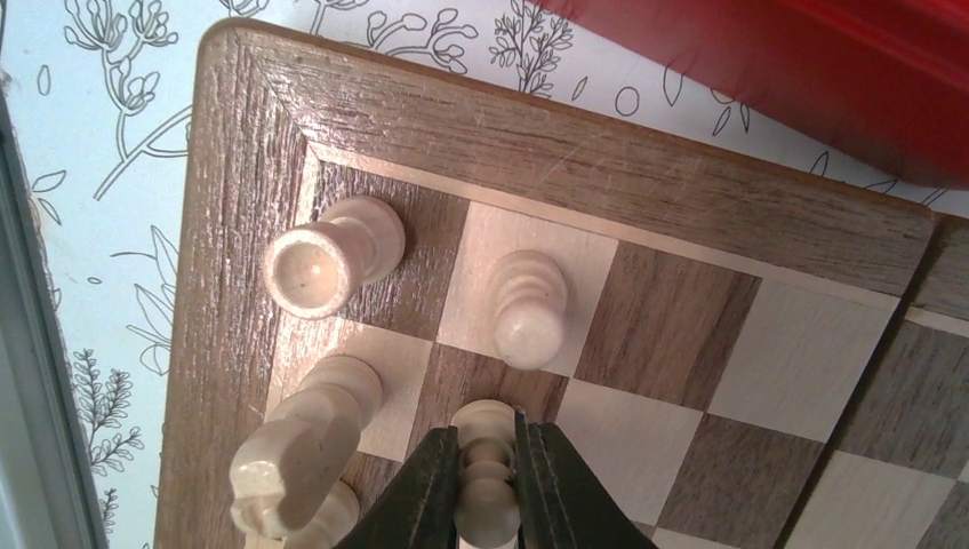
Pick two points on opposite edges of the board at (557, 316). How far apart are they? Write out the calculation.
True span ~ 14.5 cm
Endpoints: (179, 281), (876, 346)
Span in the image = sqrt((876 - 179)**2 + (346 - 281)**2) = 700 px
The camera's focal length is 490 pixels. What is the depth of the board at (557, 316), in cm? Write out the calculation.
Distance = focal length * true span / span in the image = 490 * 14.5 / 700 = 10.2 cm
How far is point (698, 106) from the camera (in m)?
0.11
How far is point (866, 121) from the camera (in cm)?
8.9
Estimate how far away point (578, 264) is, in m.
0.10
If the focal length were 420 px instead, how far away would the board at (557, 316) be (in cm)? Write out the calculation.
Distance = focal length * true span / span in the image = 420 * 14.5 / 700 = 8.7 cm
